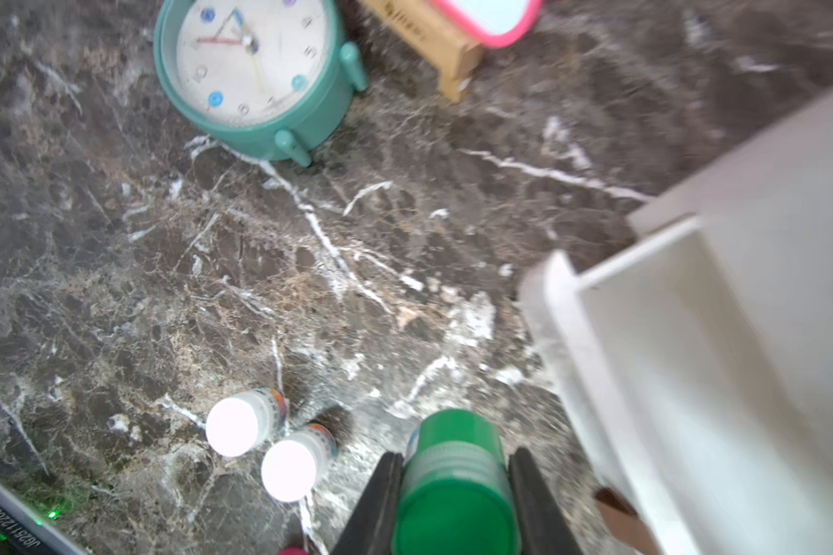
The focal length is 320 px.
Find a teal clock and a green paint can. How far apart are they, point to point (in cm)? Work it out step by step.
Teal clock: at (261, 72), depth: about 21.6 cm
Green paint can: at (455, 533), depth: about 7.3 cm
Gap in the image plane: about 22.6 cm
Depth gap = 21.6 - 7.3 = 14.3 cm
Total distance = sqrt(gap in the image plane^2 + depth gap^2) = sqrt(22.6^2 + 14.3^2) = 26.7 cm
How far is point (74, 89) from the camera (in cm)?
25.3
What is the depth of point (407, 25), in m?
0.19
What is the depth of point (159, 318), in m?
0.24
